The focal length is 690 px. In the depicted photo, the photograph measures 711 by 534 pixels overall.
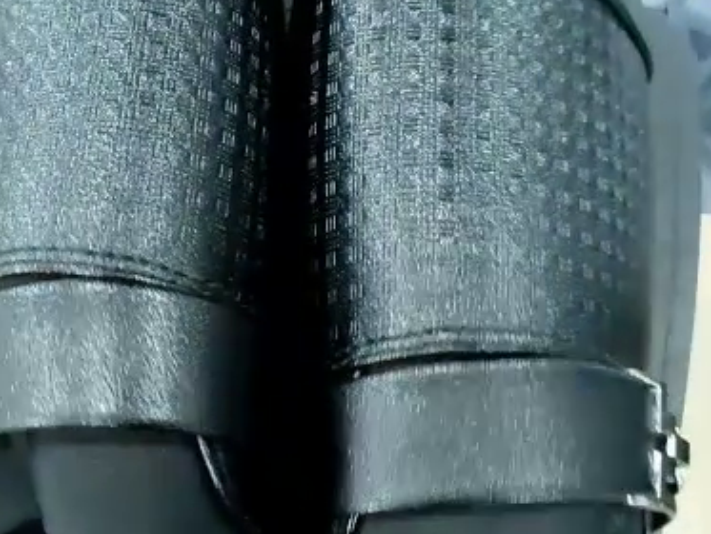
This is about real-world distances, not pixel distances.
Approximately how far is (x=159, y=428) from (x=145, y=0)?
6.4 centimetres

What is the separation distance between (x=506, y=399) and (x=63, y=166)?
0.236ft

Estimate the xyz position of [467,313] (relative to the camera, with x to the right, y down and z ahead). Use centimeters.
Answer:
(1.7, 0.7, 10.1)

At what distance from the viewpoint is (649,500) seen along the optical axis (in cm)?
10.0

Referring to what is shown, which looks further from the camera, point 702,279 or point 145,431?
point 702,279

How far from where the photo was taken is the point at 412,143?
105 mm

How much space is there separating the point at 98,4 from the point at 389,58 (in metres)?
0.046

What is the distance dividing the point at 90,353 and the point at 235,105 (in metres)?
0.045

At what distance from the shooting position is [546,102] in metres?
0.107

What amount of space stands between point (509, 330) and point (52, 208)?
68mm

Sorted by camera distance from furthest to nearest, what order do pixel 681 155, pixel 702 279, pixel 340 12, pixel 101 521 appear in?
pixel 702 279
pixel 681 155
pixel 340 12
pixel 101 521

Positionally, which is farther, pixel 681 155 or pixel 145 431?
pixel 681 155

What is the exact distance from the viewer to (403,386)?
0.325 ft

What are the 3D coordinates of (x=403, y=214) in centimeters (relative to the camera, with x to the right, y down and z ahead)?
(0.7, -0.8, 10.4)

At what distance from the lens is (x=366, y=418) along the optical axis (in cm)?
9.9

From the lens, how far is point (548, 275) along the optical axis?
10.3 centimetres

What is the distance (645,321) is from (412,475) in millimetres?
50

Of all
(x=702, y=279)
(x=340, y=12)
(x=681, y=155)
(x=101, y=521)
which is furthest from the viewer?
(x=702, y=279)

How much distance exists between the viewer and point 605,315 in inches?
4.18

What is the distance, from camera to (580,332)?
10.3 centimetres

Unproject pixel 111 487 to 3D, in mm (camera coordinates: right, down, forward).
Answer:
(-33, 29, 86)

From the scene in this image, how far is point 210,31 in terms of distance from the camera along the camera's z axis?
0.342ft

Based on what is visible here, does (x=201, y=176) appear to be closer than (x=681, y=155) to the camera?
Yes
